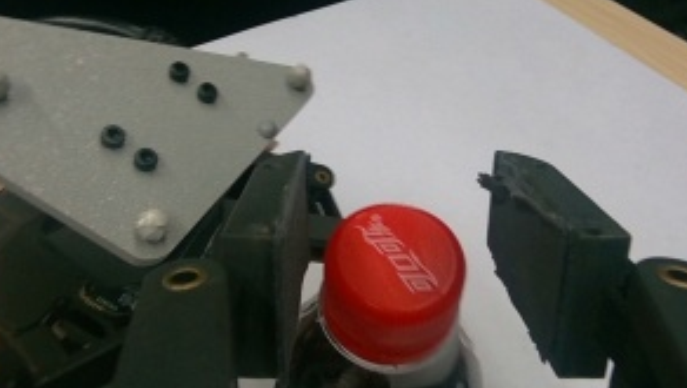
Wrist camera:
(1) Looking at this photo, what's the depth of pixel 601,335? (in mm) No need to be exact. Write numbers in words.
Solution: Seventy-eight millimetres.
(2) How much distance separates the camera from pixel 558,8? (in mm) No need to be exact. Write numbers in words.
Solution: Five hundred forty-three millimetres.
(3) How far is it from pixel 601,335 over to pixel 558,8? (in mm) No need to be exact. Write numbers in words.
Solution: Five hundred fifty-three millimetres.
